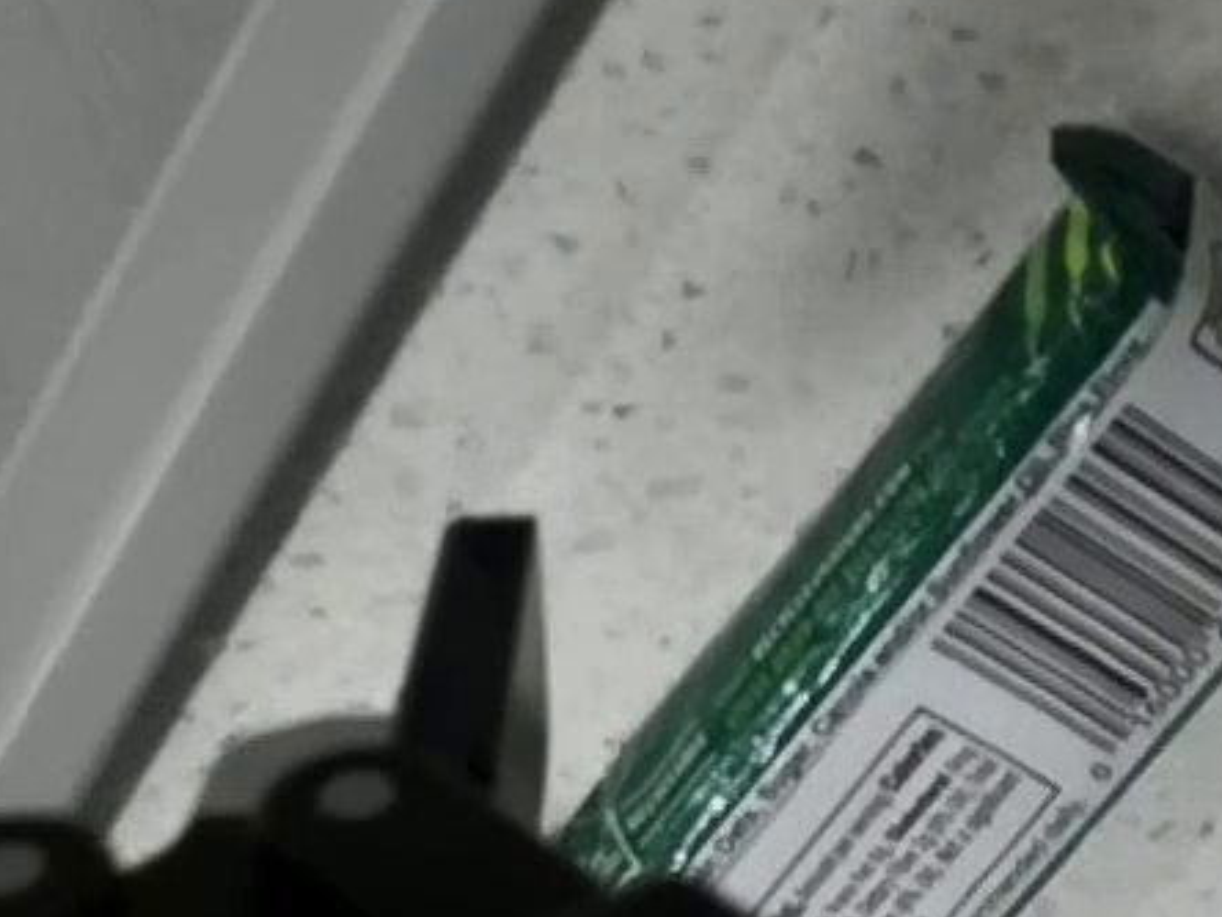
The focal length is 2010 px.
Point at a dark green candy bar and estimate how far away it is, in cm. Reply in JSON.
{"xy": [1019, 601], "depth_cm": 20.0}
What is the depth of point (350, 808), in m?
0.11
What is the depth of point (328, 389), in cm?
20.5
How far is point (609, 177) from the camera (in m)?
0.20
